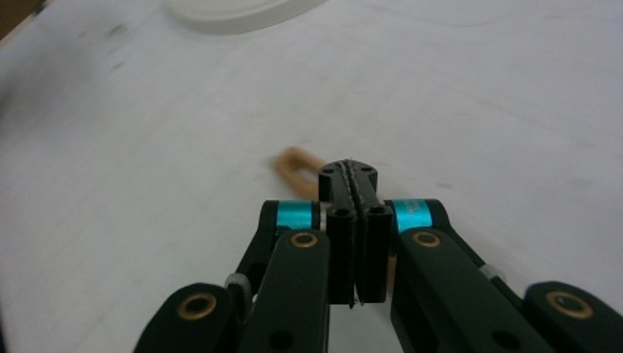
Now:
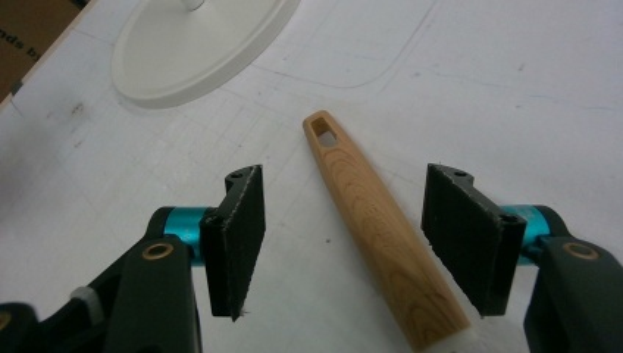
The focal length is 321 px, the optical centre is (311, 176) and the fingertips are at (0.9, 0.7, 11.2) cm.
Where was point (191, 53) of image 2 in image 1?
out of view
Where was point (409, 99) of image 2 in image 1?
[545, 42]
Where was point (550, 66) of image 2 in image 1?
out of view
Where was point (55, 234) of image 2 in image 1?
[88, 155]
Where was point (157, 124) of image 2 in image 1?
[218, 50]
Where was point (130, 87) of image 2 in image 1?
[187, 8]
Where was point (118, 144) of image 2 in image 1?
[167, 68]
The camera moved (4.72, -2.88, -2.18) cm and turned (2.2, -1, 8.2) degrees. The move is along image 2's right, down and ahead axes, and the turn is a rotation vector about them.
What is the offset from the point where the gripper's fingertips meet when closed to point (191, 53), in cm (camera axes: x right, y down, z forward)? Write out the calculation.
Same point in image 1: out of view, so can't triangulate
Estimated depth ≈ 25.1 cm
Right of the camera = (x - centre x) * depth / focal length = (191 - 311) * 25.1 / 321 = -9.4 cm
Down from the camera = (y - centre y) * depth / focal length = (53 - 176) * 25.1 / 321 = -9.6 cm
From the fingertips = (right, down, depth) - fingertips = (-9.4, -9.6, 25.1) - (0.9, 0.7, 11.2) = (-10.3, -10.3, 13.9) cm
Would the fingertips close on that exact spot? no
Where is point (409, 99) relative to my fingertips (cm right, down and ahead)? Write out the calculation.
Same point in image 1: (545, 42)
Lens distortion: small
Without the rotation = (545, 42) rotated by (-2.2, 1, -8.2) degrees = (529, 23)
Disparity in x = 529 - 409 = 120 px
Pixels from centre = 529 - 311 = 218 px
Depth = (focal length * move right - pixels from centre * move ahead) / disparity = (321 * 4.72 - 218 * (-2.18)) / 120 = (1515.12 - (-475.24)) / 120 = 1990.36 / 120 = 16.6 cm
Right of the camera = (x - centre x) * depth / focal length = (409 - 311) * 16.6 / 321 = 5.1 cm
Down from the camera = (y - centre y) * depth / focal length = (99 - 176) * 16.6 / 321 = -4.0 cm
From the fingertips = (right, down, depth) - fingertips = (5.1, -4.0, 16.6) - (0.9, 0.7, 11.2) = (4.2, -4.7, 5.4) cm
Would the fingertips close on that exact spot? no
